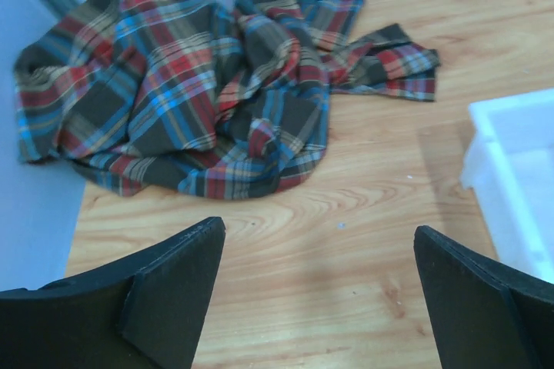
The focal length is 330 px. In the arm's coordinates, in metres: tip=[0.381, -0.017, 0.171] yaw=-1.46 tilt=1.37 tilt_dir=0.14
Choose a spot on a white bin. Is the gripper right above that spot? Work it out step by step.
White bin: at (550, 173)
Spot straight below the gripper: (350, 295)
Gap right in the picture ≈ 0.188 m
Gap up in the picture ≈ 0.105 m
Picture right, in the arm's axes = (cos(yaw), sin(yaw)) = (cos(-1.46), sin(-1.46)) = (0.111, -0.994)
Picture up, in the arm's axes = (-sin(yaw), cos(yaw)) = (0.994, 0.111)
Move = gap right × picture right + gap up × picture up = 0.188 × (0.111, -0.994) + 0.105 × (0.994, 0.111) = (0.125, -0.175) m
New position = tip + move = (0.381, -0.017) + (0.125, -0.175) = (0.506, -0.192) m
Length of the move = √(0.125² + (-0.175)²) = 0.215 m
Lined up (within 0.02 m)? 0.215 ≥ 0.02, so no
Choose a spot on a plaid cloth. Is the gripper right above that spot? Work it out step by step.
Plaid cloth: at (174, 90)
Spot straight below the gripper: (350, 295)
Gap right in the picture ≈ -0.166 m
Gap up in the picture ≈ 0.190 m
Picture right, in the arm's axes = (cos(yaw), sin(yaw)) = (cos(-1.46), sin(-1.46)) = (0.111, -0.994)
Picture up, in the arm's axes = (-sin(yaw), cos(yaw)) = (0.994, 0.111)
Move = gap right × picture right + gap up × picture up = -0.166 × (0.111, -0.994) + 0.190 × (0.994, 0.111) = (0.170, 0.186) m
New position = tip + move = (0.381, -0.017) + (0.170, 0.186) = (0.551, 0.169) m
Length of the move = √(0.170² + 0.186²) = 0.252 m
Lined up (within 0.02 m)? 0.252 ≥ 0.02, so no
